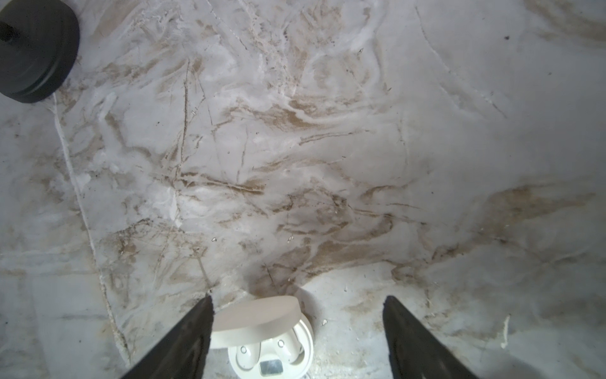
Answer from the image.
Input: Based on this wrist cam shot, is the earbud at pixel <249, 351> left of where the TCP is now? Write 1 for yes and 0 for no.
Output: 1
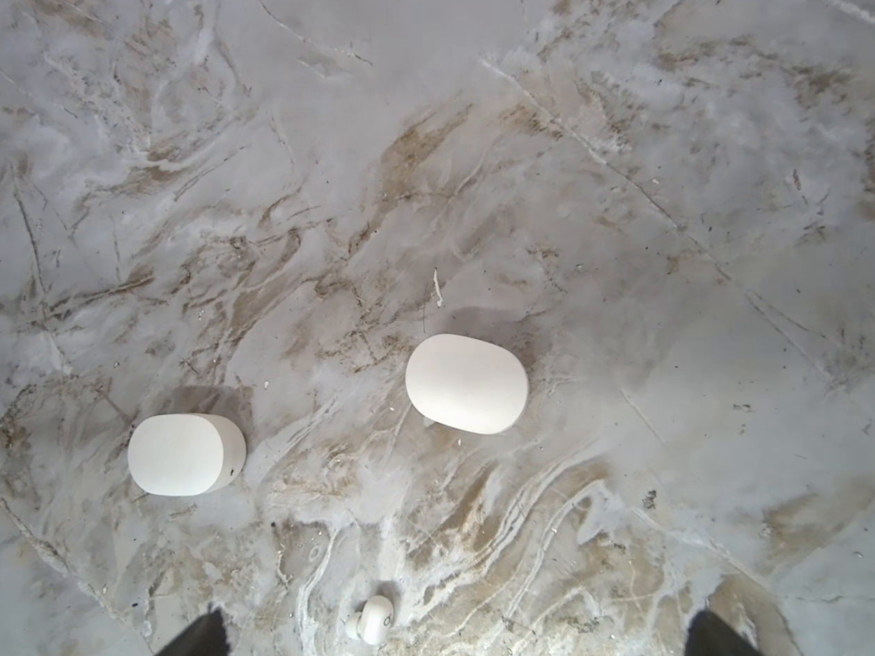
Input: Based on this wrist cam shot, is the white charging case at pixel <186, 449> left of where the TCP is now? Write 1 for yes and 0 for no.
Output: 1
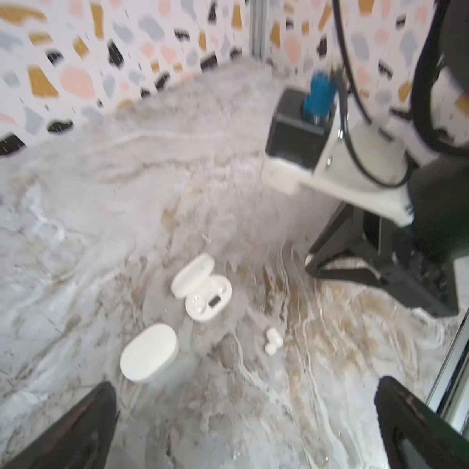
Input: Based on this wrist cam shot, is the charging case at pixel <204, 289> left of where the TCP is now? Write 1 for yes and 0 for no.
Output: 1
